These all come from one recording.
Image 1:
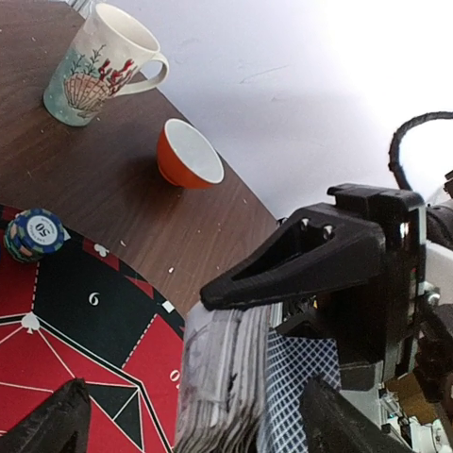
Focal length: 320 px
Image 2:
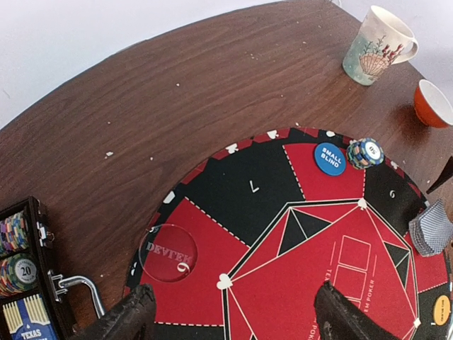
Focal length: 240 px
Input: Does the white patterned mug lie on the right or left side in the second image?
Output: right
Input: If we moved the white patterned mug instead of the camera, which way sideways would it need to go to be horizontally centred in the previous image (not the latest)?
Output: right
